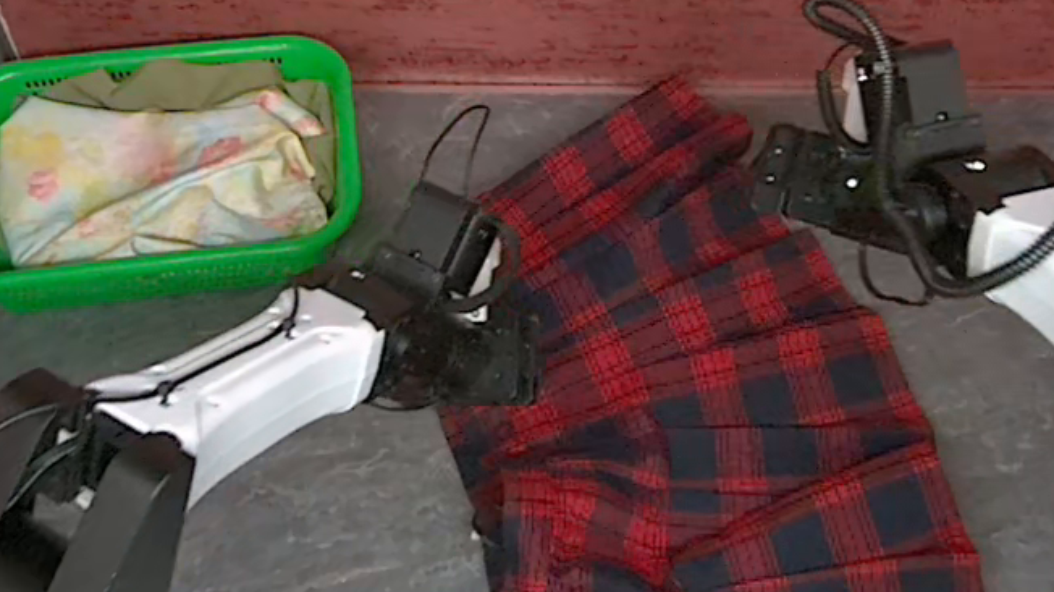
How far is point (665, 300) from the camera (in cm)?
101.7
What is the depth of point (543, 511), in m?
0.857
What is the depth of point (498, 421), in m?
0.981
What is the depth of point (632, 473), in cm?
92.9
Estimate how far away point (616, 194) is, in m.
1.078
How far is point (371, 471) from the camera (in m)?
0.963
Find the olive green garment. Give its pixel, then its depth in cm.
(154, 86), 113.2 cm
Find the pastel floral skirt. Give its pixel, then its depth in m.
(206, 167), 1.068 m
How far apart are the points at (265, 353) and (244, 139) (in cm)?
52.1
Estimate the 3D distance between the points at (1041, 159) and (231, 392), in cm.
46.8
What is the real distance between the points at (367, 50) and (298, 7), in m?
0.090
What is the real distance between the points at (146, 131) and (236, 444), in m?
0.621
